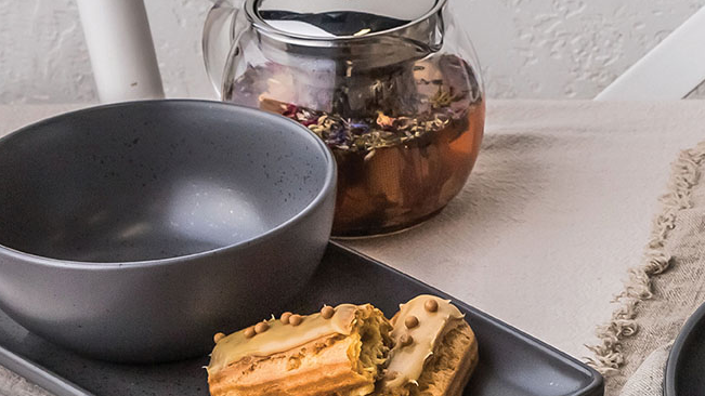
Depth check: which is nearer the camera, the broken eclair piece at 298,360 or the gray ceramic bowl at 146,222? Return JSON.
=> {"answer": "broken eclair piece"}
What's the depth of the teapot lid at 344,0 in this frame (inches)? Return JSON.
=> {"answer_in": 37.7}
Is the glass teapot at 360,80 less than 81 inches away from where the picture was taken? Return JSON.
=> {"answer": true}
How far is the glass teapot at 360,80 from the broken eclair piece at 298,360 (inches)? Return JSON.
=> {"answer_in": 7.8}
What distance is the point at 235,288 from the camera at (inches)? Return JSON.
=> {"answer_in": 32.5}
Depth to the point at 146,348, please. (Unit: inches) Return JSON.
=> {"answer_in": 32.7}
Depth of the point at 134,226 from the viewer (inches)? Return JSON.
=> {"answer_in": 37.1}
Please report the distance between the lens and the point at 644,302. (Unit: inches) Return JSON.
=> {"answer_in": 35.6}
